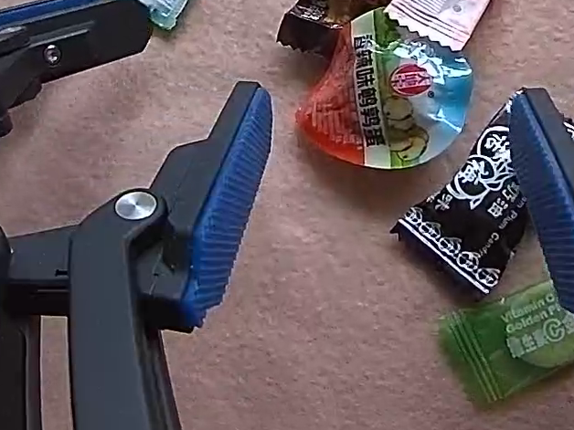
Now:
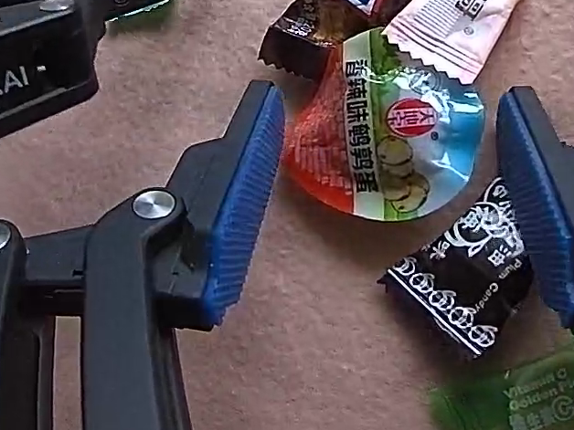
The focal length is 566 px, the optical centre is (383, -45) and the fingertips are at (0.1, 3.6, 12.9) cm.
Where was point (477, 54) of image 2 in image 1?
[464, 26]
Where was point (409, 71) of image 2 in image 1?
[408, 42]
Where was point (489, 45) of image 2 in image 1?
[474, 19]
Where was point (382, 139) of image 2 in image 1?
[387, 99]
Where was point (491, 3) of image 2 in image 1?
out of view
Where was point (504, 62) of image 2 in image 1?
[488, 37]
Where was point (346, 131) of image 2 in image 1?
[356, 95]
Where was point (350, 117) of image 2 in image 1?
[359, 83]
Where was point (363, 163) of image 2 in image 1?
[371, 121]
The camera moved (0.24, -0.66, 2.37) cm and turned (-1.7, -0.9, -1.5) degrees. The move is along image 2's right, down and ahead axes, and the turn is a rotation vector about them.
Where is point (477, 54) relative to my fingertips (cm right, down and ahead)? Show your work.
Match in image 1: (464, 26)
Lens distortion: small
With the camera's turn undone = (464, 26) rotated by (1.7, 0.9, 1.5) degrees = (471, 11)
Parallax in y = 11 - 54 = -43 px
Pixels from centre = 11 - (-45) = 56 px
Depth = (focal length × move down - pixels from centre × move ahead) / parallax = (566 × (-0.66) - 56 × 2.37) / (-43) = (-373.56 - 132.72) / (-43) = -506.28 / (-43) = 11.8 cm
Right of the camera = (x - centre x) × depth / focal length = (477 - 383) × 11.8 / 566 = 2.0 cm
Down from the camera = (y - centre y) × depth / focal length = (54 - (-45)) × 11.8 / 566 = 2.1 cm
Offset = (right, down, depth) - fingertips = (2.0, 2.1, 11.8) - (0.1, 3.6, 12.9) = (1.9, -1.5, -1.1) cm
Between the fingers? maybe
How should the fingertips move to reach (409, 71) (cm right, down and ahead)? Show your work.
Match in image 1: (408, 42)
Lens distortion: small
With the camera's turn undone = (408, 42) rotated by (1.7, 0.9, 1.5) degrees = (415, 26)
Parallax in y = 26 - 71 = -45 px
Pixels from centre = 26 - (-45) = 71 px
Depth = (focal length × move down - pixels from centre × move ahead) / parallax = (566 × (-0.66) - 71 × 2.37) / (-45) = (-373.56 - 168.27) / (-45) = -541.83 / (-45) = 12.0 cm
Right of the camera = (x - centre x) × depth / focal length = (409 - 383) × 12.0 / 566 = 0.6 cm
Down from the camera = (y - centre y) × depth / focal length = (71 - (-45)) × 12.0 / 566 = 2.5 cm
Offset = (right, down, depth) - fingertips = (0.6, 2.5, 12.0) - (0.1, 3.6, 12.9) = (0.5, -1.1, -0.9) cm
Between the fingers? maybe
